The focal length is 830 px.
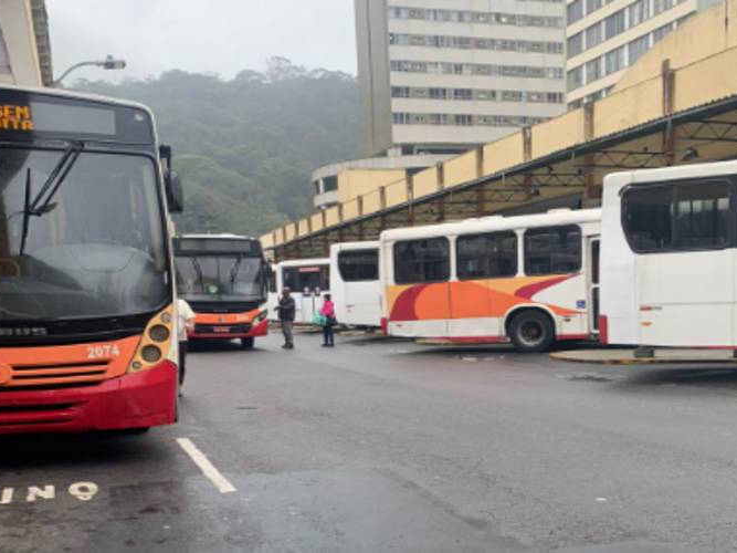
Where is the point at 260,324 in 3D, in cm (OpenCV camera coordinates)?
(-298, 132, 2287)

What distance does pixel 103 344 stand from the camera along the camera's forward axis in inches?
275

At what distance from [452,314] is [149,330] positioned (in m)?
13.2

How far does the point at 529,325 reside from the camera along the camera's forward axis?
746 inches

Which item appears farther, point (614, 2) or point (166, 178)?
point (614, 2)

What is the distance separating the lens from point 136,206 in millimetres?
7569

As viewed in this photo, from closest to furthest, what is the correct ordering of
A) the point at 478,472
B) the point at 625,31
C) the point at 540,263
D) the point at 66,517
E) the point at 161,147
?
1. the point at 66,517
2. the point at 478,472
3. the point at 161,147
4. the point at 540,263
5. the point at 625,31

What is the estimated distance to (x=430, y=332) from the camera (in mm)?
20092

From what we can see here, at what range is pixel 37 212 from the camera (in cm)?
714

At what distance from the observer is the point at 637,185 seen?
1291cm

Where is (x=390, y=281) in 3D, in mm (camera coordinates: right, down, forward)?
(565, 127, 21055)

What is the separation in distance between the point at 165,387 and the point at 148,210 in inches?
64.1

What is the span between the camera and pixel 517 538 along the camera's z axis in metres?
4.97

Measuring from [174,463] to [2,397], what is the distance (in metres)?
1.50

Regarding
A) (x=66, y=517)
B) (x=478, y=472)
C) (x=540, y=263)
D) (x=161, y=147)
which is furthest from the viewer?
(x=540, y=263)

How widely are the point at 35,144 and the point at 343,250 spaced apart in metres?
21.6

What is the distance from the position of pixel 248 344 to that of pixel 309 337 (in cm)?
646

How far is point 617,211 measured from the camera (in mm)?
13065

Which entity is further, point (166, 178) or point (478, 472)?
point (166, 178)

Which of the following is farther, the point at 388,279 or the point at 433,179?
the point at 433,179

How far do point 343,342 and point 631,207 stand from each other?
15.2m

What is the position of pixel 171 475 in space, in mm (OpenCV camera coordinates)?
(-1603, 1617, 6786)

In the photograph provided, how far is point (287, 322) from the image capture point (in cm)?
2398
